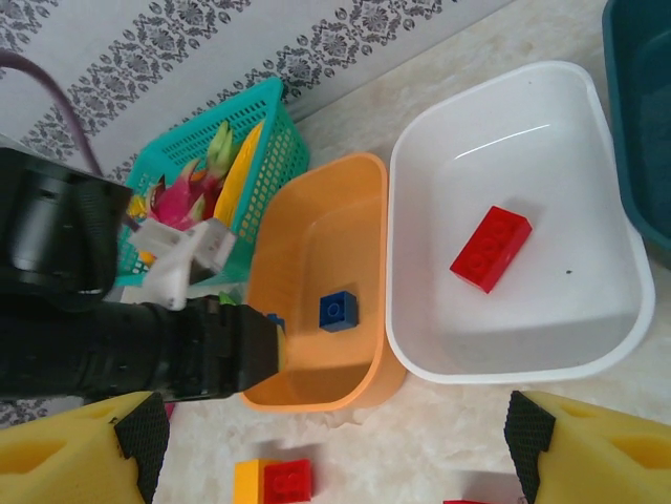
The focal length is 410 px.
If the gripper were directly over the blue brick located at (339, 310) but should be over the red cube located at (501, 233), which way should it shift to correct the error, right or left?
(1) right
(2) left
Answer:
1
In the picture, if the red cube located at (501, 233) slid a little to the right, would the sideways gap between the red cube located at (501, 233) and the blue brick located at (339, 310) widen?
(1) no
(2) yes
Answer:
2
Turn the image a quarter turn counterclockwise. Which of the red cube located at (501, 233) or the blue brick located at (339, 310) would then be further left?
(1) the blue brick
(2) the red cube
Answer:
2
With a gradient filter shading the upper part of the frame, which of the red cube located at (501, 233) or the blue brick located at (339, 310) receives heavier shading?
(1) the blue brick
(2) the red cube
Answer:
2
